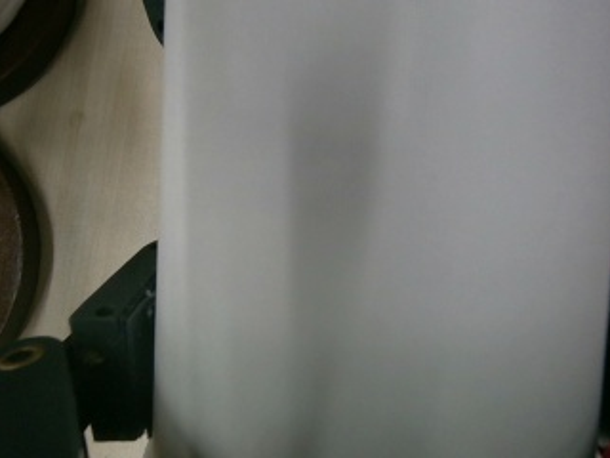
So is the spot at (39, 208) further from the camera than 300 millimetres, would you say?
no
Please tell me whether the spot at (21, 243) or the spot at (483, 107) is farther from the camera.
the spot at (21, 243)
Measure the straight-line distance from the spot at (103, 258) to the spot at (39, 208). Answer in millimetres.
29 millimetres
